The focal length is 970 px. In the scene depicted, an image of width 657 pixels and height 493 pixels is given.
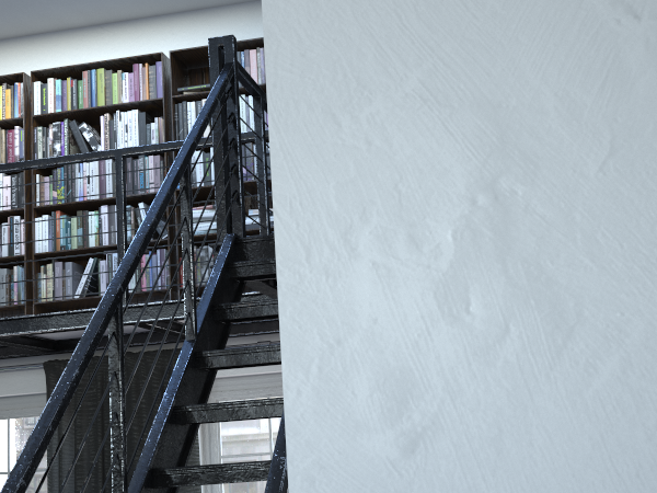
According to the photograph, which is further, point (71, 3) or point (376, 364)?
point (71, 3)

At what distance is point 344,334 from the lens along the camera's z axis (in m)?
0.91

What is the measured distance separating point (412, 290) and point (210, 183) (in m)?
4.88

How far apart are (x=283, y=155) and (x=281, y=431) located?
3.62 ft

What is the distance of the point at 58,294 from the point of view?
5.79 meters

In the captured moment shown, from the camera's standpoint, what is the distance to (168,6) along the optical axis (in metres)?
6.16

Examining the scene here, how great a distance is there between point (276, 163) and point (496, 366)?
290 millimetres

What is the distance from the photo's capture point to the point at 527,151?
0.90m

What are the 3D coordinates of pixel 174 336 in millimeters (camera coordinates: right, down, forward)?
(-912, 538, 5806)

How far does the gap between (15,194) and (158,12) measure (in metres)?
1.44

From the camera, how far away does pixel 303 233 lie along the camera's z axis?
0.93 metres

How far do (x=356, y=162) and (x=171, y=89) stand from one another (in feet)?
16.7

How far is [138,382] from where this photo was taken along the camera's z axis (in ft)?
18.9

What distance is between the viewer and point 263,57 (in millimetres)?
5777

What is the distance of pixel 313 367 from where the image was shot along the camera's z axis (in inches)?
35.7

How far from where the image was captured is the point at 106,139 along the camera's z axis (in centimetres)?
592

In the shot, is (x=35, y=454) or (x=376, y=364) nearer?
(x=376, y=364)

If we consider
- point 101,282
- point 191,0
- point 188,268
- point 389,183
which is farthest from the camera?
point 191,0

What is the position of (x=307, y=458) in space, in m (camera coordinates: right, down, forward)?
(-0.02, 0.20, 0.89)

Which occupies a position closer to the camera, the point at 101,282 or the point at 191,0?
the point at 101,282

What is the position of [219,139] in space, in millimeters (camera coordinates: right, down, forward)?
(-417, -410, 3771)

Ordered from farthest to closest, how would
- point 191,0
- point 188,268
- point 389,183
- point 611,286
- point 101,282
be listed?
point 191,0
point 101,282
point 188,268
point 389,183
point 611,286

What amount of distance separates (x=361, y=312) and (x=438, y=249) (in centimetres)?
9
